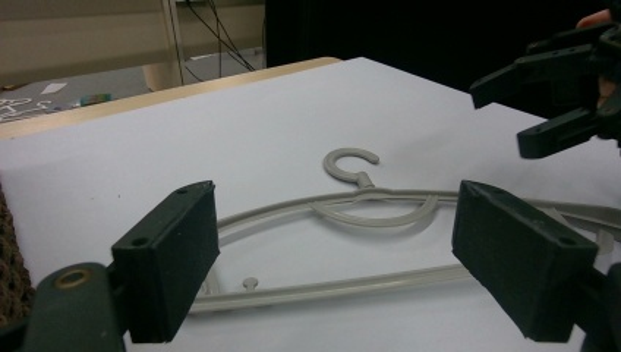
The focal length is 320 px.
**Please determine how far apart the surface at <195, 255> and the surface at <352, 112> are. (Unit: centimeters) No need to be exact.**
Approximately 42 centimeters.

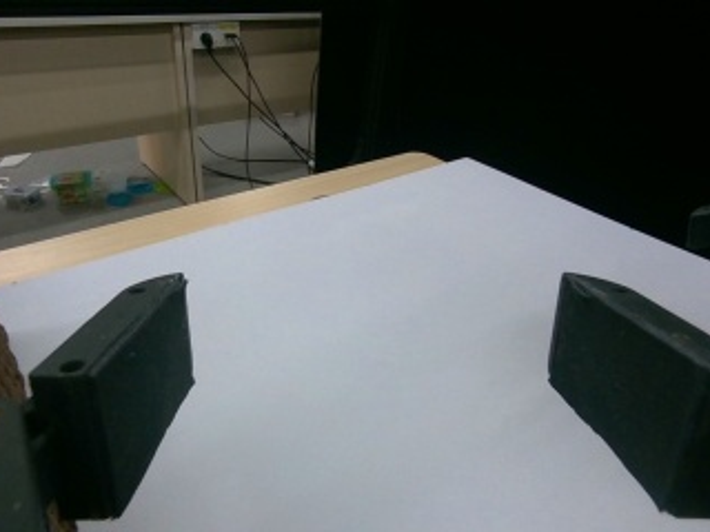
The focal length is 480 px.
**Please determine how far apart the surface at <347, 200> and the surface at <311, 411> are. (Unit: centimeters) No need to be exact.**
Approximately 32 centimeters.

